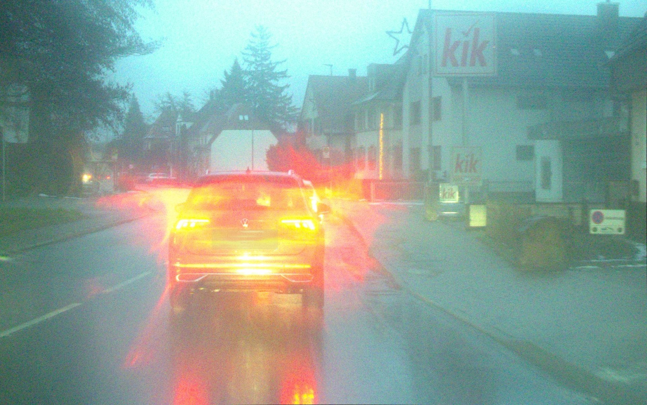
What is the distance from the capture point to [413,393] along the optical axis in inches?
328

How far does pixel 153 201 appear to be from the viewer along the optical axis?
12406 millimetres

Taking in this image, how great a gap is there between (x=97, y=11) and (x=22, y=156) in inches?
1727

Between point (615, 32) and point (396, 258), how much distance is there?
52.7 m

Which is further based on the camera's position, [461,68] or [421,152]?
[421,152]

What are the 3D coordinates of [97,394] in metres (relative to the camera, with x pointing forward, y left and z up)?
(8.23, 1.60, -1.38)

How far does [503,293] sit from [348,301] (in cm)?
361

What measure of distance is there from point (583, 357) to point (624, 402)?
4.44 ft

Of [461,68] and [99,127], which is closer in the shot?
[461,68]

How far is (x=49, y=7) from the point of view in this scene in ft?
81.9

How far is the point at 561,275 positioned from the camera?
18.0 m

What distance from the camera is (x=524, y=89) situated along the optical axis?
211ft

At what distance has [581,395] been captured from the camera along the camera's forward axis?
8.27 metres

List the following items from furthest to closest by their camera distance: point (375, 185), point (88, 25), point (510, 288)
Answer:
point (375, 185) → point (88, 25) → point (510, 288)

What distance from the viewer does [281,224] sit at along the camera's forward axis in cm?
1251

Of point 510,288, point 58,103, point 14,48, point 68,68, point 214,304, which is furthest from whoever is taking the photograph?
point 58,103

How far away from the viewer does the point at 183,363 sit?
41.0ft

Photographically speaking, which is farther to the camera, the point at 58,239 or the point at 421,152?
the point at 421,152

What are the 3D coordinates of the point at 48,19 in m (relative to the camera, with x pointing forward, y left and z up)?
(25.45, 6.02, 3.90)

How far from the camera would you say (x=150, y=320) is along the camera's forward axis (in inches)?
484

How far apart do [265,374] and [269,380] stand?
8cm

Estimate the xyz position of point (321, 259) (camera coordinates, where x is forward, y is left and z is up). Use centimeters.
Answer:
(1254, 0, -66)

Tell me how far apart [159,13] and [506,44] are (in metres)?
12.5
